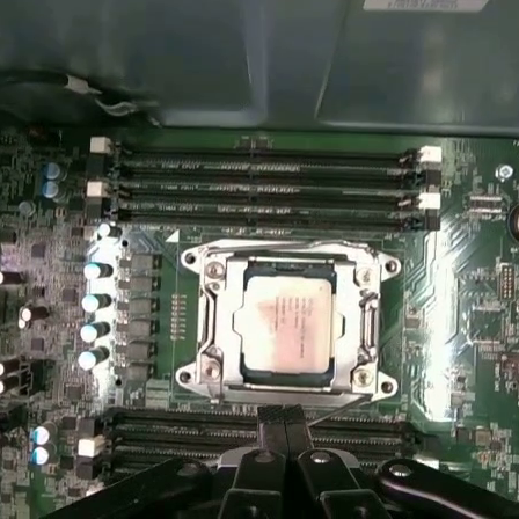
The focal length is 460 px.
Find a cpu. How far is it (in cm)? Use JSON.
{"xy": [286, 316], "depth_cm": 20.8}
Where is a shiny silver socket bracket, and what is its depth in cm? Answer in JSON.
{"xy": [286, 263], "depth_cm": 21.3}
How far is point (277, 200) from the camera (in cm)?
21.6
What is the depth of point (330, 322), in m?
0.208
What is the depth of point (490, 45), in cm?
13.6
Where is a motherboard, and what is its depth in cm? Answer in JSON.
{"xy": [489, 298], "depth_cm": 21.3}
